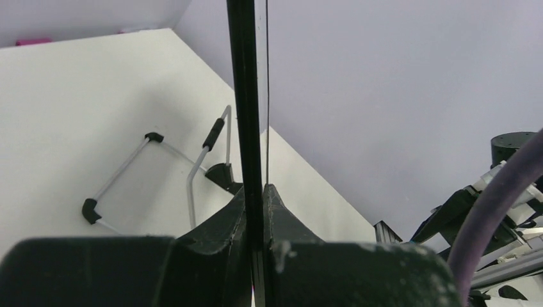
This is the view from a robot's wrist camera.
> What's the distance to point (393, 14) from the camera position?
approx. 0.533 m
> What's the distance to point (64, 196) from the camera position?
approx. 0.263 m
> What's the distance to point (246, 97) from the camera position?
approx. 0.068 m
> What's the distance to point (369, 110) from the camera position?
approx. 0.629 m
